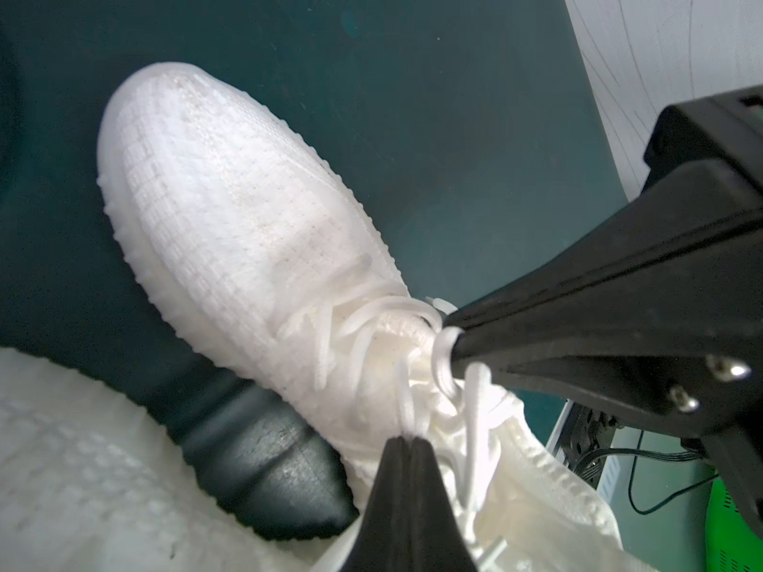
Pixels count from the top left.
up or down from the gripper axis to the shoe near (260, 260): up
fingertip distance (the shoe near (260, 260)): 8 centimetres
